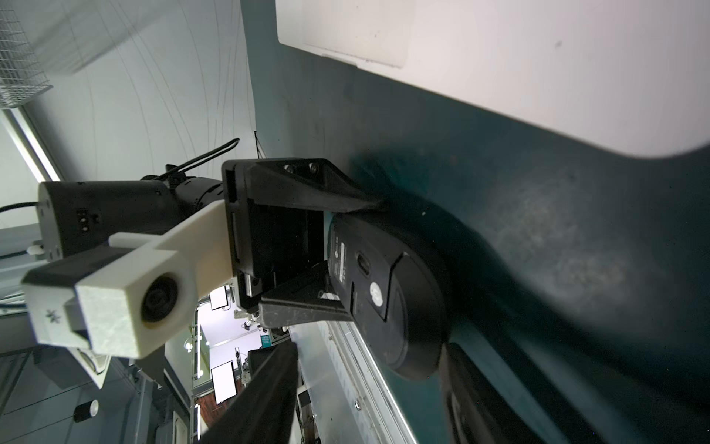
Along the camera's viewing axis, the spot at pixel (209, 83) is 20.4 inches out.
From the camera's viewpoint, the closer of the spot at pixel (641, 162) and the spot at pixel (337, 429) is the spot at pixel (641, 162).
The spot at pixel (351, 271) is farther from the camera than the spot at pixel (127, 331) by 1.5 inches.
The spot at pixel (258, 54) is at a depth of 15.5 inches.
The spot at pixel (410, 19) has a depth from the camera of 3.8 inches.
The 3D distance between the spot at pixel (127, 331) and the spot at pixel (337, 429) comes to 13.6 inches.
